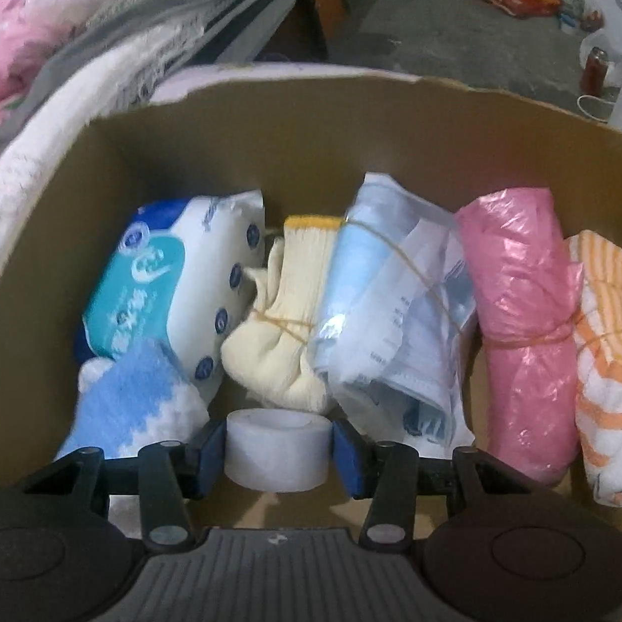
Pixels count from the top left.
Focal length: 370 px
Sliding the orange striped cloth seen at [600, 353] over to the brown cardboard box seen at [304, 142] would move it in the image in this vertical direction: up.
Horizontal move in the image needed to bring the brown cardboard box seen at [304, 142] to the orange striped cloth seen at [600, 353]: right.
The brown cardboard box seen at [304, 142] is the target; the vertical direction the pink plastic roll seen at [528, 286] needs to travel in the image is up.
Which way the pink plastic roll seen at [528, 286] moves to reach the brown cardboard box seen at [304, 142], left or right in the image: left.
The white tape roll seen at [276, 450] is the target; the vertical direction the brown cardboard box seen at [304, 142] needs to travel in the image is down.
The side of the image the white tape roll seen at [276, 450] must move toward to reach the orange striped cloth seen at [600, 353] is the right.
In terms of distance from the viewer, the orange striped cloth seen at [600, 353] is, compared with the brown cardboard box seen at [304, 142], closer.
